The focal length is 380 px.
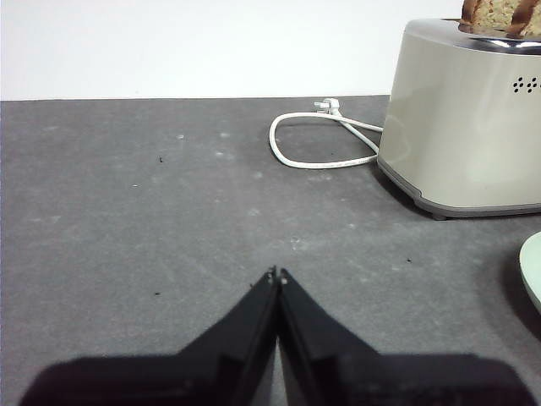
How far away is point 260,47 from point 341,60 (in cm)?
17.1

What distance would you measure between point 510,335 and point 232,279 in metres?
0.213

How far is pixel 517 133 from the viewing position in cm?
34.9

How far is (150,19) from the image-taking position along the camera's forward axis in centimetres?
66.4

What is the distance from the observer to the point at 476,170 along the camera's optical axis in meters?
0.368

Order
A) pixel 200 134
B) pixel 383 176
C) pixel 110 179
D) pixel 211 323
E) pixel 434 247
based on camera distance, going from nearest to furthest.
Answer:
pixel 211 323 < pixel 434 247 < pixel 110 179 < pixel 383 176 < pixel 200 134

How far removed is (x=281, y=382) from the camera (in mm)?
239

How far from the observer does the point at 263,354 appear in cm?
9.7

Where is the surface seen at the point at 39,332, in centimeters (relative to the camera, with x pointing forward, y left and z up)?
(26.1, 16.1, -8.8)

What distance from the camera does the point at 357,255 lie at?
0.351 m

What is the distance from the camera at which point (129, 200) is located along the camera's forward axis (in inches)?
16.20

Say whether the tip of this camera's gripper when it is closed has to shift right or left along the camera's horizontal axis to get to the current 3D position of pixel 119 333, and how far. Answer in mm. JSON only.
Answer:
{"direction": "left", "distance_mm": 107}

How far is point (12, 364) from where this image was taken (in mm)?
240

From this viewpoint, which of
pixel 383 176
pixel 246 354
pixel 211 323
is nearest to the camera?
pixel 246 354

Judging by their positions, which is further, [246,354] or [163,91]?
[163,91]

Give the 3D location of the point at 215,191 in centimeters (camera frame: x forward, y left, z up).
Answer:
(43.9, 7.0, 1.4)

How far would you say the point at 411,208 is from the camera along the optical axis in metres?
0.428

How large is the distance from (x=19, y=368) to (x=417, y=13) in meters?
0.854

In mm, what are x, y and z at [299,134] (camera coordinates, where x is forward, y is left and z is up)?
(610, -37, 111)

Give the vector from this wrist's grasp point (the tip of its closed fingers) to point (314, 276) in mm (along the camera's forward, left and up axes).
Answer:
(192, -33, -35)

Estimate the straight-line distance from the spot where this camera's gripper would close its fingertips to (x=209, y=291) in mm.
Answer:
183

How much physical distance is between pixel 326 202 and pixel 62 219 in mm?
270

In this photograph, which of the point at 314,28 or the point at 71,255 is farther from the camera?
the point at 314,28

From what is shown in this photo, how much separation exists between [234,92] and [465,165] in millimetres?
512

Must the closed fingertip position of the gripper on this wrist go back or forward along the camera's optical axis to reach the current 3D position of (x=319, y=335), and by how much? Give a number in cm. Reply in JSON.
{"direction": "back", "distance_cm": 4.7}

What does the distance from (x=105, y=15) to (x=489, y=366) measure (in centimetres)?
74.7

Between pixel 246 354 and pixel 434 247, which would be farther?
pixel 434 247
